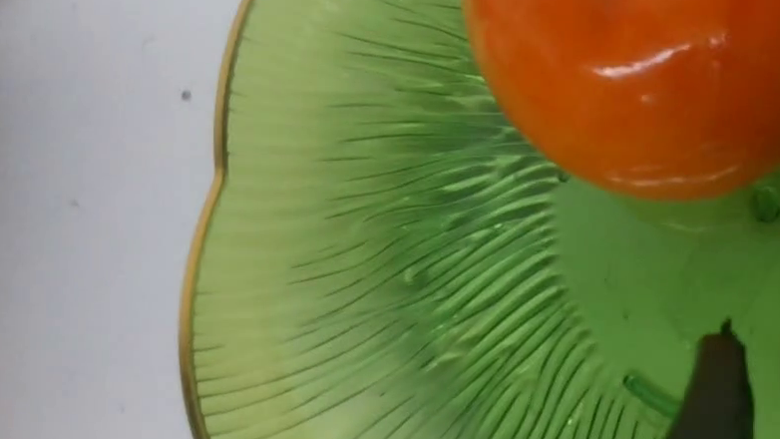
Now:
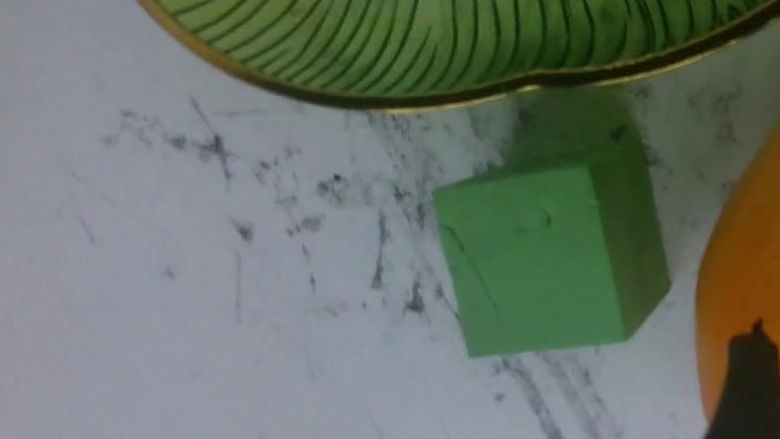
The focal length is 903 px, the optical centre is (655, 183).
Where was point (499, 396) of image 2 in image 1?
out of view
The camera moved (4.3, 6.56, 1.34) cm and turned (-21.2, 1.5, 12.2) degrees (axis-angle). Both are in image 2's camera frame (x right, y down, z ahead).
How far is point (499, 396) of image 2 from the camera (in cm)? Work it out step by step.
Same point in image 1: out of view, so can't triangulate
Depth by eye: about 22.2 cm
